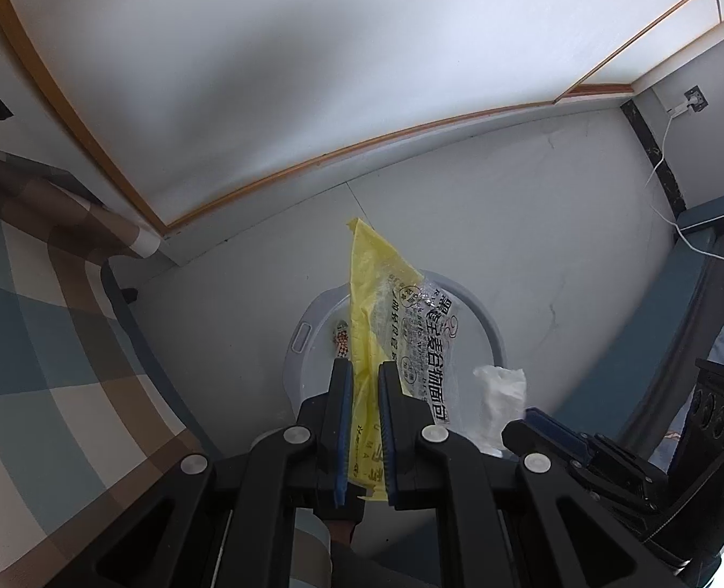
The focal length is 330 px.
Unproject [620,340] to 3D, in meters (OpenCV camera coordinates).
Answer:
(0.593, 0.108, 0.586)

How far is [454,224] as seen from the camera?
585mm

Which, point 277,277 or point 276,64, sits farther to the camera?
point 277,277

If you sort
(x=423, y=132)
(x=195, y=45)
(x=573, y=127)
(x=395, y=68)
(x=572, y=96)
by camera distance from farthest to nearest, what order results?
1. (x=573, y=127)
2. (x=572, y=96)
3. (x=423, y=132)
4. (x=395, y=68)
5. (x=195, y=45)

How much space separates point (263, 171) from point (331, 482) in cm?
36.4

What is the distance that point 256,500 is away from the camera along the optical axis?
5.6 centimetres

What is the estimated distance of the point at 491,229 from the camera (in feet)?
1.979

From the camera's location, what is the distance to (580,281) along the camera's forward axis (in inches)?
25.40

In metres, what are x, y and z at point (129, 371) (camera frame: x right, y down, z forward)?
(-0.207, 0.070, 0.237)

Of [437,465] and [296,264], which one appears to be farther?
[296,264]

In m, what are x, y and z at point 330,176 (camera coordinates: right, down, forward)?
(-0.047, -0.176, 0.476)

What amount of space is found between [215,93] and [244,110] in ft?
0.136

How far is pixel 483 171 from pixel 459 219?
0.452 ft

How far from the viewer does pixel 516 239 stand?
0.615 metres

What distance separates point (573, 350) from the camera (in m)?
0.614

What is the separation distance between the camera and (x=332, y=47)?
0.207 meters

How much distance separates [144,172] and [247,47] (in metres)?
0.142

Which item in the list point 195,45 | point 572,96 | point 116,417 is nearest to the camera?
point 195,45

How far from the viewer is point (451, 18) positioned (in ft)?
0.702

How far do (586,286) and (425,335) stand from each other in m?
0.694

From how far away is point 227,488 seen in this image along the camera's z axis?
6.4 cm

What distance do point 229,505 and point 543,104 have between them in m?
0.802

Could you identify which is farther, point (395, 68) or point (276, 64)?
point (395, 68)
